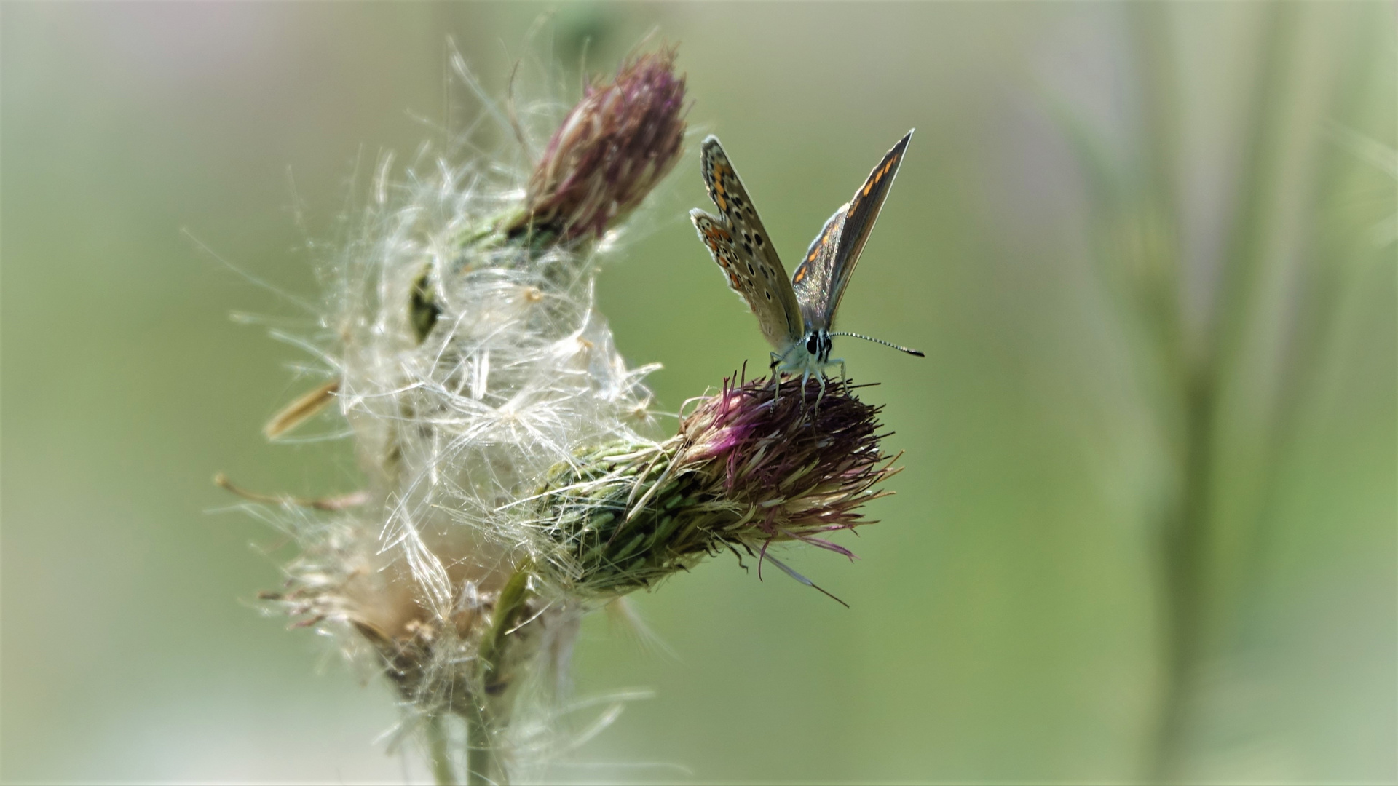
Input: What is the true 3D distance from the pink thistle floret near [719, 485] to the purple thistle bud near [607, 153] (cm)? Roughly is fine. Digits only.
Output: 3
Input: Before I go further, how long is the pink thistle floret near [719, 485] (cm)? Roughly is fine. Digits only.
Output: 2
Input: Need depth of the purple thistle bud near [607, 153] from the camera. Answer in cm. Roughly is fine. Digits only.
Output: 7
